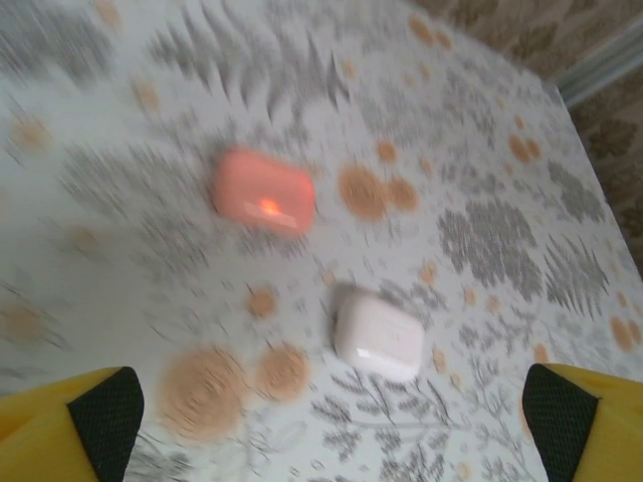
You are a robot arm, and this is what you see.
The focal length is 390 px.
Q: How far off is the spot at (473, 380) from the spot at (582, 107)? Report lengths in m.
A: 0.624 m
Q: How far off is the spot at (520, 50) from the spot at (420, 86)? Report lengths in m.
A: 0.330 m
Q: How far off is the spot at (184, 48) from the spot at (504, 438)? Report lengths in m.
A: 0.342 m
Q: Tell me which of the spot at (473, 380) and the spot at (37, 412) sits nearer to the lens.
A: the spot at (37, 412)
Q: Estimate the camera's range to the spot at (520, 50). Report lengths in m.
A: 0.605 m
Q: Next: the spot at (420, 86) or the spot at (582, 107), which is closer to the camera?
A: the spot at (420, 86)
